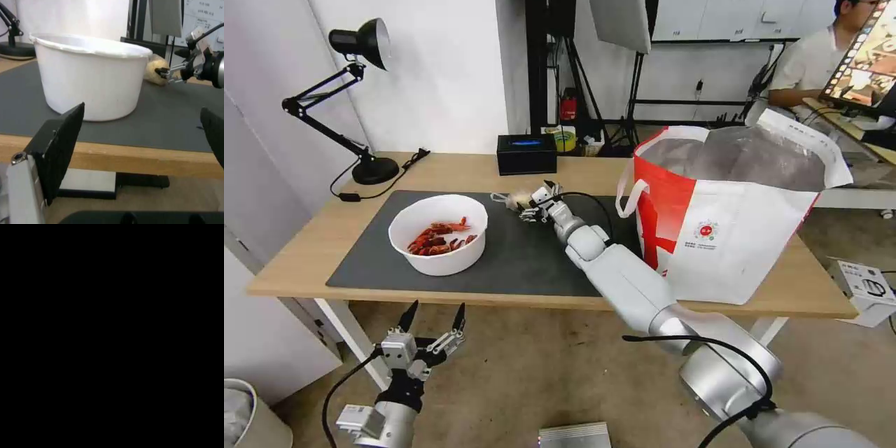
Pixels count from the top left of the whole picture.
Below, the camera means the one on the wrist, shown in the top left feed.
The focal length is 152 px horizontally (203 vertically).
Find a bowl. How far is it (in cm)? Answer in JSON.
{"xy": [89, 77], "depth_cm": 22.7}
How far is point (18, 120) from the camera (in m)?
0.242
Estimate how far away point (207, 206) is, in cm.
124.9
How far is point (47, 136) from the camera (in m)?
0.085
